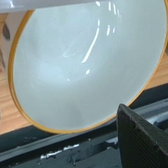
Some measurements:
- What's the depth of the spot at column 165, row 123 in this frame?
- approximately 33 centimeters
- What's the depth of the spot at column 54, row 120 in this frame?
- approximately 18 centimeters
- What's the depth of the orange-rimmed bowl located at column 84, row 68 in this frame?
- approximately 21 centimeters
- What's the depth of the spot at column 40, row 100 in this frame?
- approximately 18 centimeters
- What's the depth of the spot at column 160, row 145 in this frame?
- approximately 9 centimeters
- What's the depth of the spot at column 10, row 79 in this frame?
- approximately 14 centimeters
